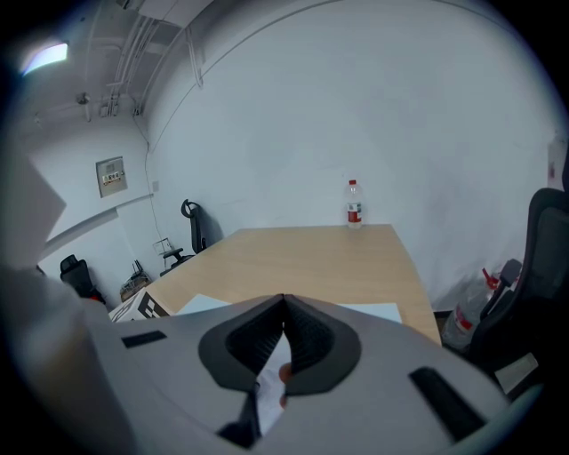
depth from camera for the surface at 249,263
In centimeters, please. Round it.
52

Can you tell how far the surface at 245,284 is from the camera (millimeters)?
402

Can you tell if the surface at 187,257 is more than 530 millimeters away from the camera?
Yep.

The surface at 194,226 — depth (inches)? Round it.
43

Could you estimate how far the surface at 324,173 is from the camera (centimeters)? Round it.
62

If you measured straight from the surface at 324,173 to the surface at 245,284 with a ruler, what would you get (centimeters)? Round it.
59

